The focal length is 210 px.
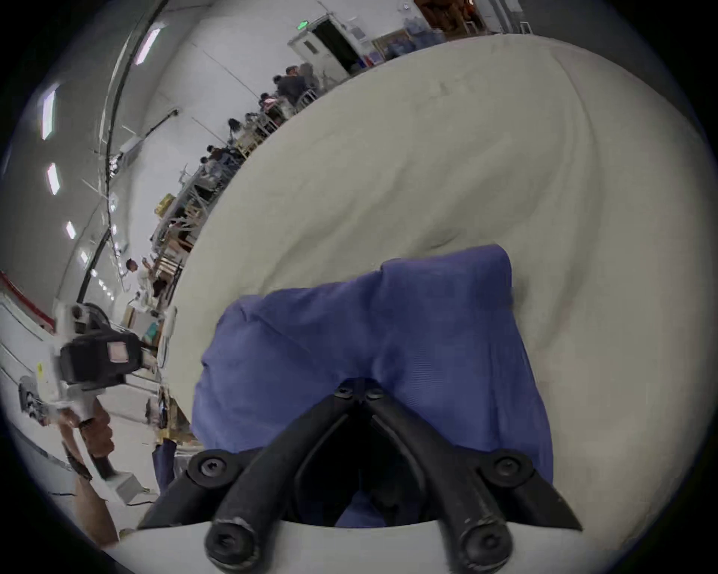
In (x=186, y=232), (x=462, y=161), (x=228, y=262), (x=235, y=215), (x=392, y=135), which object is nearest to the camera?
(x=462, y=161)

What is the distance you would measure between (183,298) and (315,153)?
2.008 feet

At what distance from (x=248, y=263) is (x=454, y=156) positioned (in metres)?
0.313

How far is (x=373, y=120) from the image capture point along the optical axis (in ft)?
0.991

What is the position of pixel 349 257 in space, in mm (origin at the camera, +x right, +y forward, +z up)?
(-9, 184, 26)

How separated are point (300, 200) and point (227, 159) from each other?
635.0cm

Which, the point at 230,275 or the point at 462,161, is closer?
the point at 462,161

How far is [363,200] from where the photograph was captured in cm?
20.8

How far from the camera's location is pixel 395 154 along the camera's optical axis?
0.216 m

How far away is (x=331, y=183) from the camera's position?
264 millimetres

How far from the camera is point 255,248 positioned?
12.34 inches

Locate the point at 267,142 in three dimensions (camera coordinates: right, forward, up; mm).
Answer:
(-532, 983, 847)

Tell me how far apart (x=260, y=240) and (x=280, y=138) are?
79.5cm

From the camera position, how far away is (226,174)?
4940mm

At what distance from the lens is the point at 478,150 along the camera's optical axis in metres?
0.153

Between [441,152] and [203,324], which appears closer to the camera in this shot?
[441,152]

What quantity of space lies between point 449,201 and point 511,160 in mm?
76

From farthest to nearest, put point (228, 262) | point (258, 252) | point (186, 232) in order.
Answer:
point (186, 232), point (228, 262), point (258, 252)

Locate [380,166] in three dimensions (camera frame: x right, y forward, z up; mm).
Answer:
(24, 219, 139)

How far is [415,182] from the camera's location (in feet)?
0.585

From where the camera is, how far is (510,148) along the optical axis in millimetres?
135

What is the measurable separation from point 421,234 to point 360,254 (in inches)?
2.11

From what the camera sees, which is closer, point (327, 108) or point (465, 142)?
point (465, 142)
